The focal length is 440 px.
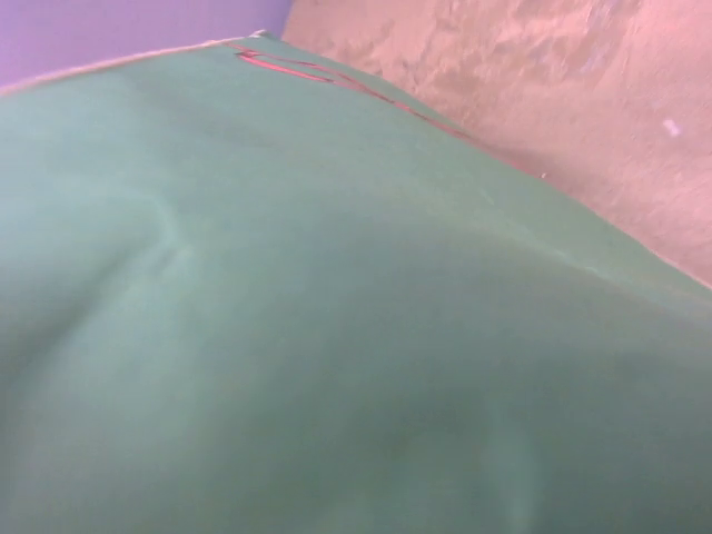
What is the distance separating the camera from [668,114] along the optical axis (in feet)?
0.598

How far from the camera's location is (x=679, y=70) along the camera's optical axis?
0.602 feet

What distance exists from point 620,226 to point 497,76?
0.121m

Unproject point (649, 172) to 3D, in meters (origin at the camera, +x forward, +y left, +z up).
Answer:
(0.182, -0.121, 0.042)

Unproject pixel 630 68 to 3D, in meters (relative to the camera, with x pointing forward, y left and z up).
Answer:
(0.199, -0.123, 0.094)

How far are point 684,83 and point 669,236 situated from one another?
0.219 feet

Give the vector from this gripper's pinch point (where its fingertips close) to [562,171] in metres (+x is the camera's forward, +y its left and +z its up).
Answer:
(0.061, -0.098, 0.065)

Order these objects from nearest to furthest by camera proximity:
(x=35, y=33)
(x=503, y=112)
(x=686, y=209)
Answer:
(x=686, y=209) → (x=503, y=112) → (x=35, y=33)

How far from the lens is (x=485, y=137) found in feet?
0.819

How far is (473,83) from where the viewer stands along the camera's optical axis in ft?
0.873

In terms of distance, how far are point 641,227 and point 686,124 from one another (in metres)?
0.045

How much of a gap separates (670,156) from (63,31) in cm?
49.8

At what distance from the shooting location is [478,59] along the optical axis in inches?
10.55

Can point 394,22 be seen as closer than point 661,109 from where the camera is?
No

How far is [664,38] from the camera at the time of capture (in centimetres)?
19.1

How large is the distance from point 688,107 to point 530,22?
0.355 feet

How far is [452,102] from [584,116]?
0.090 m

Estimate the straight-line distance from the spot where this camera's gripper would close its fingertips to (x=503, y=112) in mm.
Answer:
163

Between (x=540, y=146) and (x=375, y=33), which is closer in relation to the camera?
(x=540, y=146)

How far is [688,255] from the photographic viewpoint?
0.542ft

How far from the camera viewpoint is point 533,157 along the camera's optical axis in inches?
8.82

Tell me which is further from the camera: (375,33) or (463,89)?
(375,33)

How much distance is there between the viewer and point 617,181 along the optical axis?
0.191 metres

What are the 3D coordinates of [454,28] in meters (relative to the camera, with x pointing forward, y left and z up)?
(0.291, -0.061, 0.164)

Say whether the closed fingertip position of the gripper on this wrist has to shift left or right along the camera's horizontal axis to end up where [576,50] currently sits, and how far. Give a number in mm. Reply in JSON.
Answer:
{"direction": "right", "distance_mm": 110}

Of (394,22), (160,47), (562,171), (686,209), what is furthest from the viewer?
(160,47)
